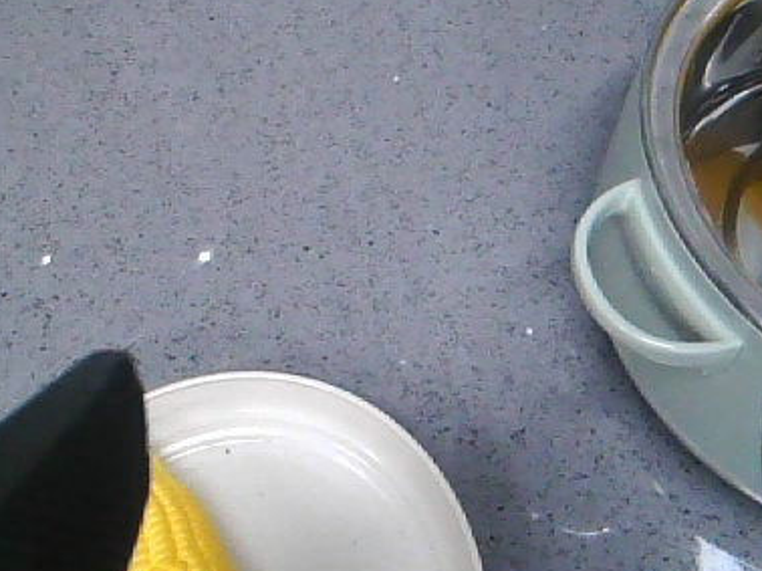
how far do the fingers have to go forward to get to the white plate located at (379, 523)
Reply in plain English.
To be level with the white plate located at (379, 523), the gripper must still advance 20.3 centimetres.

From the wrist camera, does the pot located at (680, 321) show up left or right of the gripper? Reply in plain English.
To reach the pot located at (680, 321), the hand has to go right.

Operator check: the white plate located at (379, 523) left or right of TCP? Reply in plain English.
With respect to the fingers, the white plate located at (379, 523) is located on the left.

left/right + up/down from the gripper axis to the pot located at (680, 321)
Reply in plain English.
To line the gripper up with the pot located at (680, 321) in its own frame, it should move 8.2 centimetres right and 11.0 centimetres down.

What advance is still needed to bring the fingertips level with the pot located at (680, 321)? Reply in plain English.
Along where the gripper points, the separation between its tips and the pot located at (680, 321) is 20.0 centimetres.

